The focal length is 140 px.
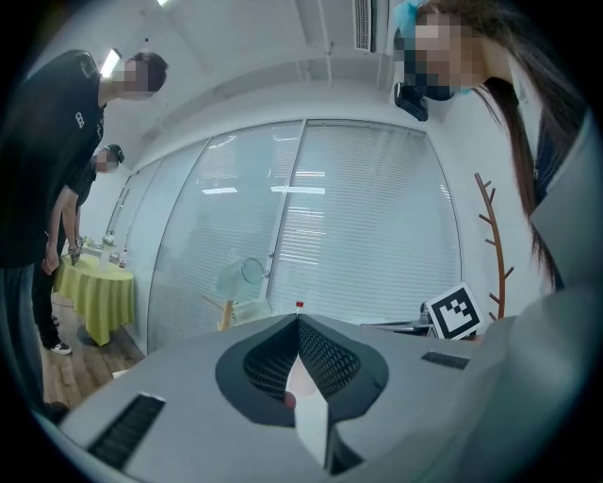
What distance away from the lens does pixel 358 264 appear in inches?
26.57

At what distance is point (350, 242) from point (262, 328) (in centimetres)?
68.8

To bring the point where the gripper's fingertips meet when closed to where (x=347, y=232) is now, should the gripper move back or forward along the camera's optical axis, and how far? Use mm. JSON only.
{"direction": "forward", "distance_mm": 619}

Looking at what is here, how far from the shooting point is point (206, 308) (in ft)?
2.395

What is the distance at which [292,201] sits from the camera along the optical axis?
2.734ft

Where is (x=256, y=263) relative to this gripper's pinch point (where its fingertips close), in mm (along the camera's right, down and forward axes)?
(-98, -7, 166)

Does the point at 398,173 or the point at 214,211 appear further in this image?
the point at 214,211

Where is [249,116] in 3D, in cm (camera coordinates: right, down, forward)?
(-57.4, -135.9, 121.5)

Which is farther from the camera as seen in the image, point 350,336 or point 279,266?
point 279,266

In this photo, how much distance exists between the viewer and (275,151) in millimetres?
982

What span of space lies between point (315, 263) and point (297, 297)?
0.194m

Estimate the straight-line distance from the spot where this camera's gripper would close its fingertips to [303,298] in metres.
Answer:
0.615

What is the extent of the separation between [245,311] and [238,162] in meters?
1.134

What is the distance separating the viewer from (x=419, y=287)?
0.584 meters

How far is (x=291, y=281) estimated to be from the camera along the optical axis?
0.711 m

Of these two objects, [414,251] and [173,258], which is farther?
[173,258]

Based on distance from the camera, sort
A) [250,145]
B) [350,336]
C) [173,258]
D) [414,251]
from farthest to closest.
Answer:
[250,145]
[173,258]
[414,251]
[350,336]

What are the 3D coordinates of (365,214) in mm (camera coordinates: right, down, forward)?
(348, -142, 738)

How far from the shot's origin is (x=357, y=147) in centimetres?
88.0

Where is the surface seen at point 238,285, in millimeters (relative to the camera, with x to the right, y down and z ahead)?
(-118, 84, 248)

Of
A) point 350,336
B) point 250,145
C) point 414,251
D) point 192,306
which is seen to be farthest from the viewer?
point 250,145

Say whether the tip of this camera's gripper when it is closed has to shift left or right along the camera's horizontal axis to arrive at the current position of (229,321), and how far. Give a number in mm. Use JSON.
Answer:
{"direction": "left", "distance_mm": 189}

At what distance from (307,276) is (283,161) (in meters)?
0.796

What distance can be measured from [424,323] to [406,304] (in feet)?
1.982

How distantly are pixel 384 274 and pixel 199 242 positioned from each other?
3.791 feet

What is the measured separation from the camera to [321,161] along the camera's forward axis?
888 millimetres

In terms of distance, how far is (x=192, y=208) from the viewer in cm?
97.3
